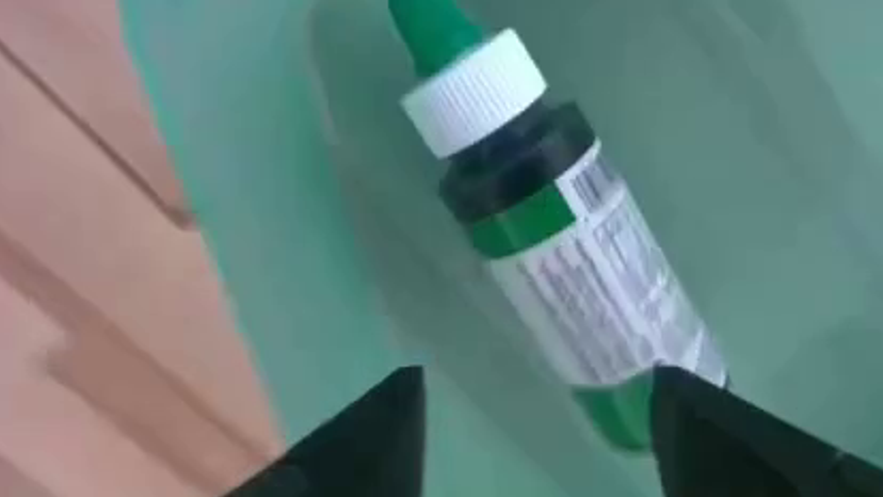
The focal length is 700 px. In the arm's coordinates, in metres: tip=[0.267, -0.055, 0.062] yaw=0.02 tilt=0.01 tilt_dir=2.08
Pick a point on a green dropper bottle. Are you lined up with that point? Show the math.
Green dropper bottle: at (534, 205)
Where the gripper would land: (529, 260)
Gap right in the picture ≈ -0.002 m
Gap up in the picture ≈ 0.026 m
Picture right, in the arm's axes = (cos(yaw), sin(yaw)) = (cos(0.02), sin(0.02)) = (1.000, 0.020)
Picture up, in the arm's axes = (-sin(yaw), cos(yaw)) = (-0.020, 1.000)
Move = gap right · picture right + gap up · picture up = -0.002 · (1.000, 0.020) + 0.026 · (-0.020, 1.000) = (-0.003, 0.026) m
Goal = tip + move = (0.267, -0.055) + (-0.003, 0.026) = (0.264, -0.029) m
Distance to move = √((-0.003)² + 0.026²) = 0.026 m
Lined up (within 0.02 m)? 0.026 ≥ 0.02, so no
